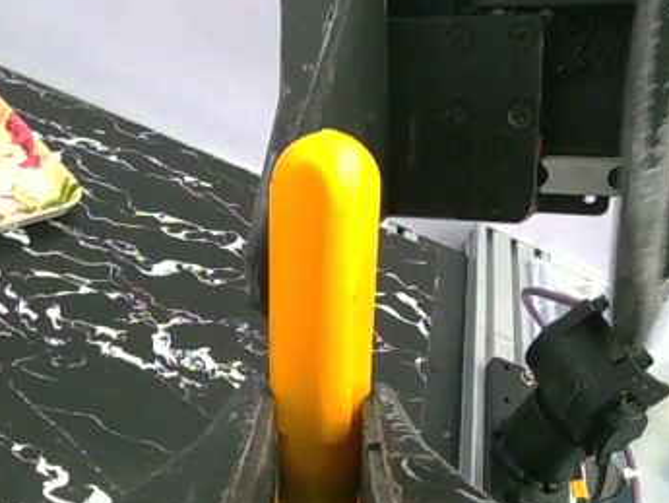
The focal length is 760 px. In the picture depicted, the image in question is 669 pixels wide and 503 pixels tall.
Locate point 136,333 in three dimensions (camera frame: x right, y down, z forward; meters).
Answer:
(-0.144, 0.060, 0.547)

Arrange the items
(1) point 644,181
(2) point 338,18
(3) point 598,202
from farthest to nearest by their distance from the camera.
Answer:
(3) point 598,202 > (2) point 338,18 > (1) point 644,181

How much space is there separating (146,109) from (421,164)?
2.063 feet

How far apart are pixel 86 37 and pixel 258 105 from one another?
0.610 feet

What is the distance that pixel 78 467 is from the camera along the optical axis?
45.0cm

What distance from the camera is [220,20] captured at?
743mm

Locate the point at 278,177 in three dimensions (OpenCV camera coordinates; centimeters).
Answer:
(-0.9, -1.1, 11.7)

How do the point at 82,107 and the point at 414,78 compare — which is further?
the point at 82,107

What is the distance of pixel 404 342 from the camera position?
0.65 metres

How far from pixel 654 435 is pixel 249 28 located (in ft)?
1.77

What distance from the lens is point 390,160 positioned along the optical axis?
0.613ft

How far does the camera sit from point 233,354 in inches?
22.28

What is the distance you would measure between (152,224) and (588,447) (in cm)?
38.7

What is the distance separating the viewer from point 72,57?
784mm

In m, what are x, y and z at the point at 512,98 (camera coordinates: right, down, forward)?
(0.040, -0.034, 0.174)

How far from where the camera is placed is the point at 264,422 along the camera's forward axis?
0.12 m

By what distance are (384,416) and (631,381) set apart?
40.1cm

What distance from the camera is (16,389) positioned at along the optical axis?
1.557 ft

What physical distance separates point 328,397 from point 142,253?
511 millimetres

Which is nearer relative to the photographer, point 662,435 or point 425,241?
point 662,435

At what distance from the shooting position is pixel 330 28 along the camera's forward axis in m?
0.16

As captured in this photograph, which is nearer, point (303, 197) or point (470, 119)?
point (303, 197)

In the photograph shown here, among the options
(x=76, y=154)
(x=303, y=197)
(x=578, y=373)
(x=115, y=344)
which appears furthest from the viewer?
(x=76, y=154)
